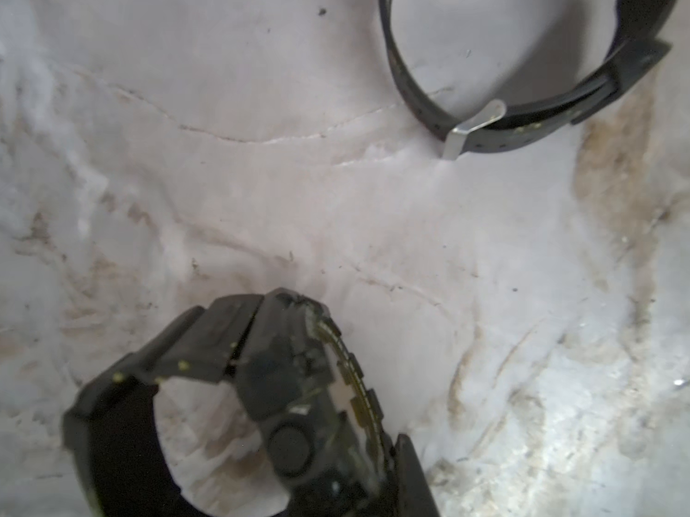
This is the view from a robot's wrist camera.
In the wrist-mounted camera's frame, is an up or a down shift needed to point at the strap at 501,127?
up
In which direction and by how much should the end effector translate sideways to align with the strap at 501,127? (Unit: centimetres) A rough figure will do.
right 4
How far away does the strap at 501,127 sit from the point where this was shot? (Unit: centimetres) A rough figure will do.
8
